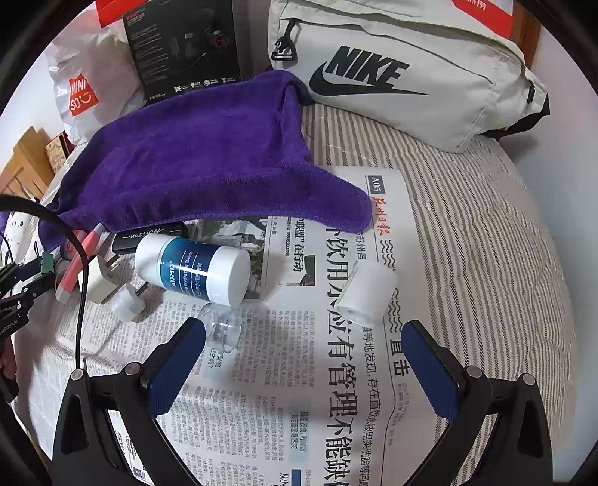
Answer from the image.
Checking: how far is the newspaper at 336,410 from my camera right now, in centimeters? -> 10.7
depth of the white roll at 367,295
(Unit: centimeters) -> 11.8
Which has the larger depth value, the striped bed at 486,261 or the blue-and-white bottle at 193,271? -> striped bed
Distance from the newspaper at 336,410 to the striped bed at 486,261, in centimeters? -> 17.3
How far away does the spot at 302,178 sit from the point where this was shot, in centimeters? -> 14.7
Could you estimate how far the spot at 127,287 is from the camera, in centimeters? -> 12.4
